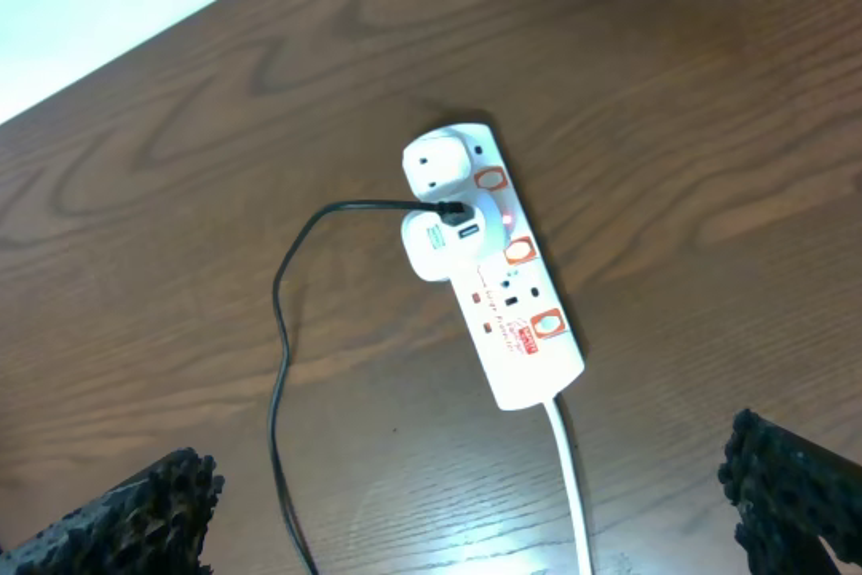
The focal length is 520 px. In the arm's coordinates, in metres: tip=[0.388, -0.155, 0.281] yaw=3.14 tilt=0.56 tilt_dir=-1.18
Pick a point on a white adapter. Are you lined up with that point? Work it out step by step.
White adapter: at (439, 241)
Spot straight below the gripper: (541, 369)
Offset right in the picture: about -0.062 m
Offset up in the picture: about 0.084 m
Picture right, in the arm's axes = (cos(yaw), sin(yaw)) = (cos(3.14), sin(3.14)) = (-1.000, 0.002)
Picture up, in the arm's axes = (-sin(yaw), cos(yaw)) = (-0.002, -1.000)
Move = offset right * picture right + offset up * picture up = -0.062 * (-1.000, 0.002) + 0.084 * (-0.002, -1.000) = (0.062, -0.084) m
Goal = tip + move = (0.388, -0.155) + (0.062, -0.084) = (0.450, -0.239) m
Length of the move = sqrt(0.062^2 + (-0.084)^2) = 0.104 m
Lined up (within 0.02 m)? 0.104 >= 0.02, so no
